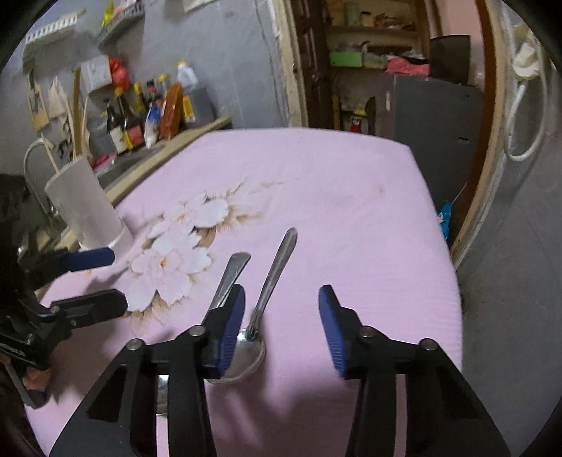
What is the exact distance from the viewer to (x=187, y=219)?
238 mm

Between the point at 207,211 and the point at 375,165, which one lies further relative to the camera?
the point at 375,165

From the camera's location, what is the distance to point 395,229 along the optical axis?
0.588ft

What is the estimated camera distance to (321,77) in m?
1.057

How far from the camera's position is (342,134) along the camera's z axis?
36.2 cm

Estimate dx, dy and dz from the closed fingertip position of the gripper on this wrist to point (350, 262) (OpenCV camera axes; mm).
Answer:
(56, -15, 35)

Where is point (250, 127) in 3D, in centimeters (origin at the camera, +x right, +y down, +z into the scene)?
(-9.9, -37.3, 67.9)

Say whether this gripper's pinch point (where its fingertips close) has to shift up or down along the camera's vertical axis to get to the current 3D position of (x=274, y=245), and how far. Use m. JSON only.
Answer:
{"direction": "up", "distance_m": 0.027}

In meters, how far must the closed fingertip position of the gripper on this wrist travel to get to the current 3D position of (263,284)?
0.036

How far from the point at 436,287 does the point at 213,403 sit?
17.4cm

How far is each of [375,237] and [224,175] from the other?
226mm

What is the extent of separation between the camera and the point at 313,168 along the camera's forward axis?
0.282 m

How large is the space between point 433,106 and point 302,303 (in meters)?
1.046

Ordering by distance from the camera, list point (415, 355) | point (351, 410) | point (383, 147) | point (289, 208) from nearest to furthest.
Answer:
1. point (415, 355)
2. point (351, 410)
3. point (289, 208)
4. point (383, 147)

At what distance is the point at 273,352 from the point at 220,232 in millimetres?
134

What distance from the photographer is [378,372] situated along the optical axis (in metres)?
0.055

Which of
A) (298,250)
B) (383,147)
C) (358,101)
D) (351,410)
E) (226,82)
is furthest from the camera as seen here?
(358,101)

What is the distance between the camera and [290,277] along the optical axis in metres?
0.163

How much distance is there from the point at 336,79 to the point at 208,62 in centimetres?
135.1

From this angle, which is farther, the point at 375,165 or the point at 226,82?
the point at 226,82

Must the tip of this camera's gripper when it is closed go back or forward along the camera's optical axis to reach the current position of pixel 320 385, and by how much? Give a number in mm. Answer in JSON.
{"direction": "back", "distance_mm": 28}

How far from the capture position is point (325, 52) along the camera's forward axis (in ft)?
3.424

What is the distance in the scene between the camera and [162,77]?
565 millimetres

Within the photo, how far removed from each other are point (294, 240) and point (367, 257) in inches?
2.57

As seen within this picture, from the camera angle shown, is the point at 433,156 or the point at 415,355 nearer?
the point at 415,355

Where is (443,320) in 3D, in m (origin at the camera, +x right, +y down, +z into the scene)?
(0.113, 0.059, 0.108)

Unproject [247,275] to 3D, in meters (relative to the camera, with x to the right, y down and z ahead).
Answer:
(-0.025, 0.033, 0.172)
